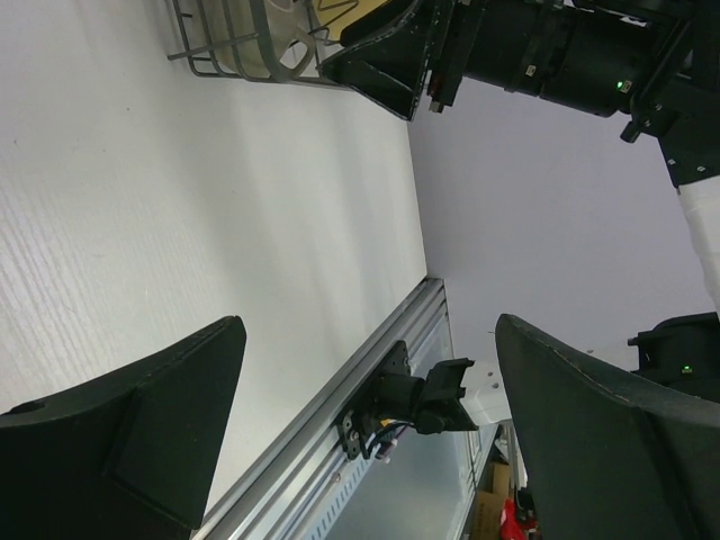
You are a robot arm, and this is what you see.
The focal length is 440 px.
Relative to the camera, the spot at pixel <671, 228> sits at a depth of 653 mm.
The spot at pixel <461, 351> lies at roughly 913 mm from the camera.
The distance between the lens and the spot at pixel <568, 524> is 95 mm.
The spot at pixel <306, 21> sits 449 mm from the camera.
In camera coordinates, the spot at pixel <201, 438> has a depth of 114 mm.
